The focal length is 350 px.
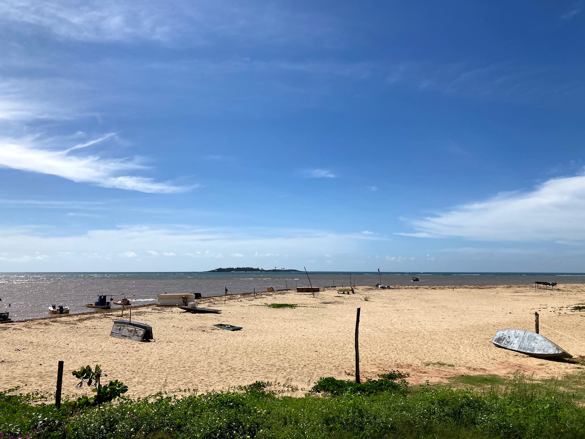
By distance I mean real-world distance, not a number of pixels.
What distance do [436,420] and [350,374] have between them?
6.24 m

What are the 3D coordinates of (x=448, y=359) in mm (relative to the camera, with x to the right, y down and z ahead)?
(6681, 6006, 15242)

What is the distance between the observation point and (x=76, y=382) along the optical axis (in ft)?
39.2

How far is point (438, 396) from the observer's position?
7.97 m

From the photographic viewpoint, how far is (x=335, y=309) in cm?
3491

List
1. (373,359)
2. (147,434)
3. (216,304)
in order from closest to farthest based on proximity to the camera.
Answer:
(147,434)
(373,359)
(216,304)

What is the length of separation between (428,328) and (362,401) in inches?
666

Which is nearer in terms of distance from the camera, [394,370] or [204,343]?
[394,370]

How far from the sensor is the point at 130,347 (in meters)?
17.6

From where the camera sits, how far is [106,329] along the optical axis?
2269 centimetres

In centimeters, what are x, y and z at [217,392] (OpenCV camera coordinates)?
(-229, 526, 1080)

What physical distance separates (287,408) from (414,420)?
8.77ft

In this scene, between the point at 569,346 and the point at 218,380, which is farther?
the point at 569,346

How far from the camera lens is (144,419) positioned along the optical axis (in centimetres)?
700

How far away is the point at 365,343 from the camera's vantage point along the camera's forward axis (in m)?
18.4

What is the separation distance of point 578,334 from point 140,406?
23.5 m

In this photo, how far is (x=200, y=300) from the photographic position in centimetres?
4284

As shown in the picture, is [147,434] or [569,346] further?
[569,346]

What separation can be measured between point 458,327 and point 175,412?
2089 cm

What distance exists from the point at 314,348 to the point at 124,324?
1081 cm

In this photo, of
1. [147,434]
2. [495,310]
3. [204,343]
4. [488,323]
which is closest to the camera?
[147,434]

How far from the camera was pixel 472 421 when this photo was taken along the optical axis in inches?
287

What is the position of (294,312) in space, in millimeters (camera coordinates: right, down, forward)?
(214, 8398, 31906)
